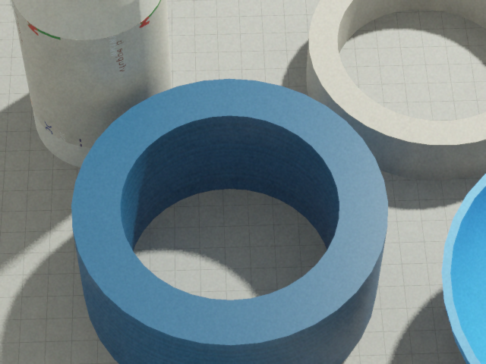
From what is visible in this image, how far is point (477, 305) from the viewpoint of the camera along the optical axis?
0.53m

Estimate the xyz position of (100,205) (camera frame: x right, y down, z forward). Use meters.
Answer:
(-0.049, 0.008, 0.512)

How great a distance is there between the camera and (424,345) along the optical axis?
0.54m

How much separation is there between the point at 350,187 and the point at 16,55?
0.17 metres

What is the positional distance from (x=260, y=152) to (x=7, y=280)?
10.5 cm

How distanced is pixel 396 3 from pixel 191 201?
0.13 m

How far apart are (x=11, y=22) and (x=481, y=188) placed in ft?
0.71

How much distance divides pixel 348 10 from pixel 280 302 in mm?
154

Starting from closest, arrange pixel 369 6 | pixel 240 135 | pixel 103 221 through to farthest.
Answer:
pixel 103 221 < pixel 240 135 < pixel 369 6

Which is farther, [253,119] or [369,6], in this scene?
[369,6]

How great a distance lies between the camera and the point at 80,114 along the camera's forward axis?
0.55 metres

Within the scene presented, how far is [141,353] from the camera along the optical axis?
0.51 meters

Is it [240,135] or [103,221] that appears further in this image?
[240,135]

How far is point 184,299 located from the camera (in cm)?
49.1

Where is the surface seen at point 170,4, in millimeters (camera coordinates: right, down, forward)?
(-31, -75, 625)

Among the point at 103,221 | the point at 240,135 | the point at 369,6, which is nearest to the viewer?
the point at 103,221

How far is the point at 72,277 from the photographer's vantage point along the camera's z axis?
1.808 feet

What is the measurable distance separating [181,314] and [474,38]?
7.93 inches

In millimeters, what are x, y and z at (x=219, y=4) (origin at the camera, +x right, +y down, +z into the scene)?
(-10, -75, 626)

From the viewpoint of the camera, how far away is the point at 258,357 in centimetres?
49.1

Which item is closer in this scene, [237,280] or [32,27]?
[32,27]

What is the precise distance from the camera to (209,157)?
0.55 meters

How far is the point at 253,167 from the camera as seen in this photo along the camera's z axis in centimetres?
55.9
